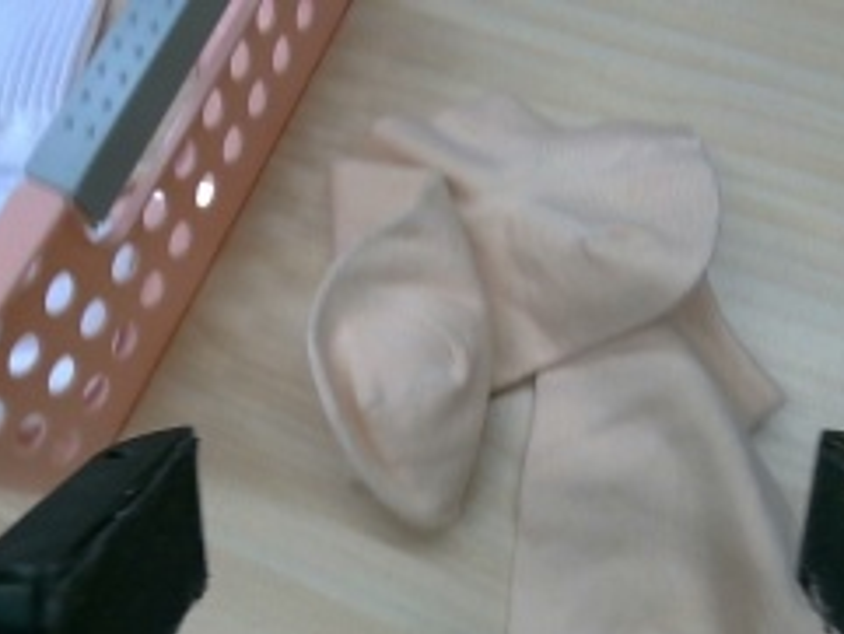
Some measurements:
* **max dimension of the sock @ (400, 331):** 0.100 m.
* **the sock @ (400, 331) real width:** 0.048 m.
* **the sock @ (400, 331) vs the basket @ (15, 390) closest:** The basket.
